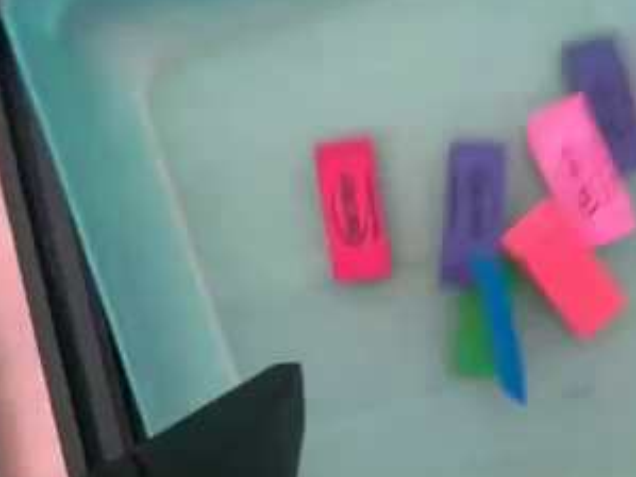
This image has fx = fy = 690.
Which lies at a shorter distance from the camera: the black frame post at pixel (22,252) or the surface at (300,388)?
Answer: the surface at (300,388)
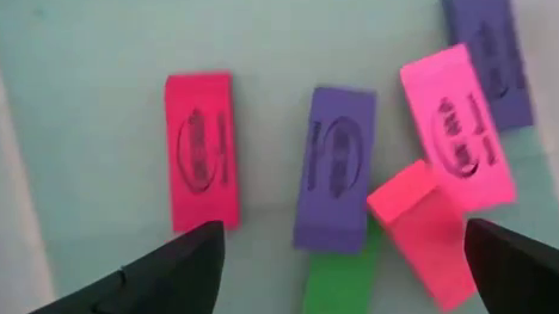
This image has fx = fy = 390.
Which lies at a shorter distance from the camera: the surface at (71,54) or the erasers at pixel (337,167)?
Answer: the erasers at pixel (337,167)
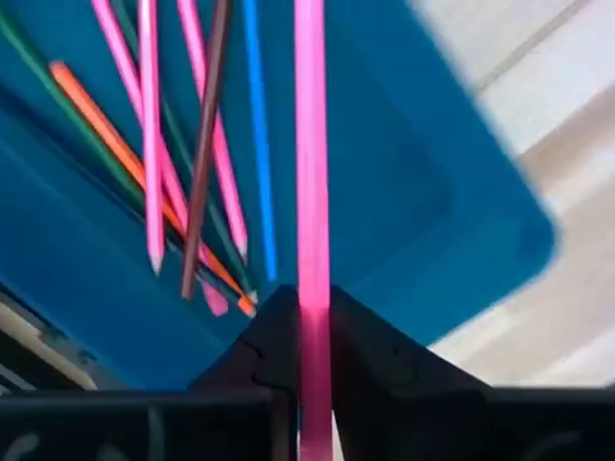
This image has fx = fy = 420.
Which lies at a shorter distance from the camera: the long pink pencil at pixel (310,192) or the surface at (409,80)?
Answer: the long pink pencil at pixel (310,192)
